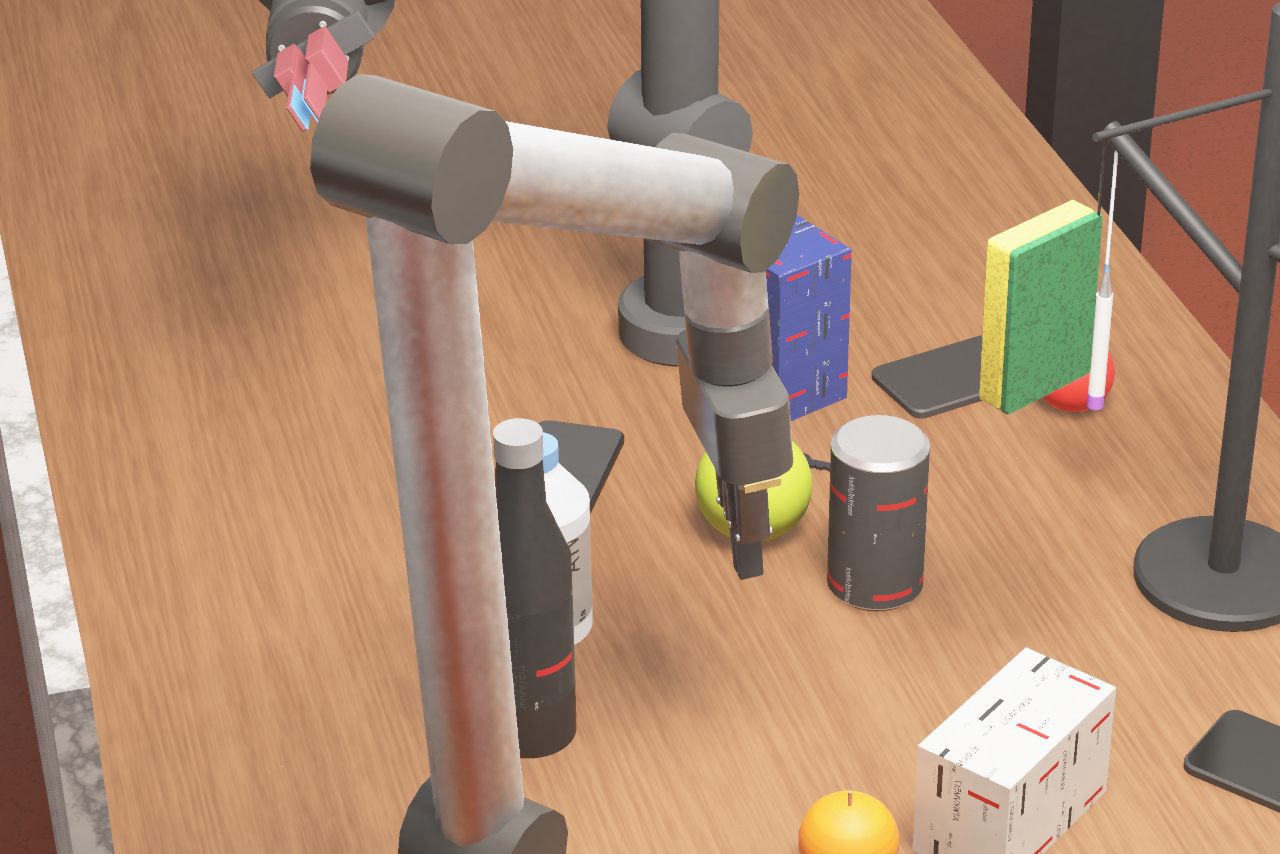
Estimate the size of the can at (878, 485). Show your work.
Actual span ≈ 13.4 cm
Opposite edges: (875, 610), (881, 415)
Apparent span = √((881 - 875)² + (610 - 415)²) = 195 px
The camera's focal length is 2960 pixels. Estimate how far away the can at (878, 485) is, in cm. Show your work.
Depth = focal length × actual span / apparent span = 2960 × 13.4 / 195 = 203.4 cm
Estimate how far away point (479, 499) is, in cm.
149.2
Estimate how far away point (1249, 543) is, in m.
2.053
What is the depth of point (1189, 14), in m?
4.685
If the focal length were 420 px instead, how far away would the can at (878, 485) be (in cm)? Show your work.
Depth = focal length × actual span / apparent span = 420 × 13.4 / 195 = 28.9 cm
